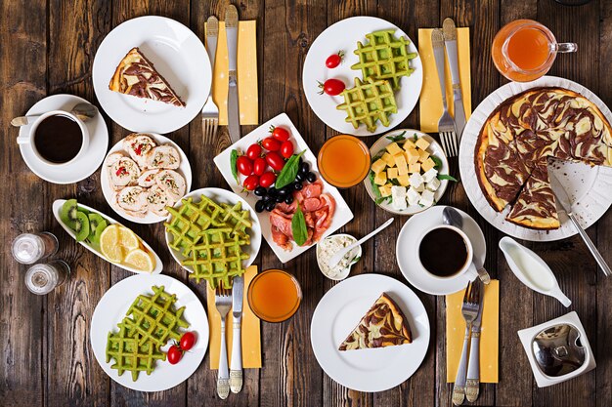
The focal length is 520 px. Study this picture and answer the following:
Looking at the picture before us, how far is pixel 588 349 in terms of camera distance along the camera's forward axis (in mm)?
2129

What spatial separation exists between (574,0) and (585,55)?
0.79ft

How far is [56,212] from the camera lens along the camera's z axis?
228 cm

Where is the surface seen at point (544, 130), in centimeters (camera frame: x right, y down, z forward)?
(98, -30, 215)

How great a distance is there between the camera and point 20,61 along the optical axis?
2381 millimetres

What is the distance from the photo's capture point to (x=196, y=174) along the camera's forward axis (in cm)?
233

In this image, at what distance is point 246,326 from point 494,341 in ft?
3.54

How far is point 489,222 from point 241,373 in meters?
1.26

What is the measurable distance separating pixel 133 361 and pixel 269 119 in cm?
121

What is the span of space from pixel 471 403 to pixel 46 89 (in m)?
2.36

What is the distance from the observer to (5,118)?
2.38 m

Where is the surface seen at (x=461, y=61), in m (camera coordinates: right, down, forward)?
(0.68, -0.62, 2.28)

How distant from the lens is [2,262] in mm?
2375

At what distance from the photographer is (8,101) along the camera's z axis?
7.80ft

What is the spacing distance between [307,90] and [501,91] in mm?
829

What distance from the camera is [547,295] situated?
7.35 ft

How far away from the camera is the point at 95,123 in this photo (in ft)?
7.57

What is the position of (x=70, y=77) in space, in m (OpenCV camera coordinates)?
(-1.06, -0.57, 2.37)
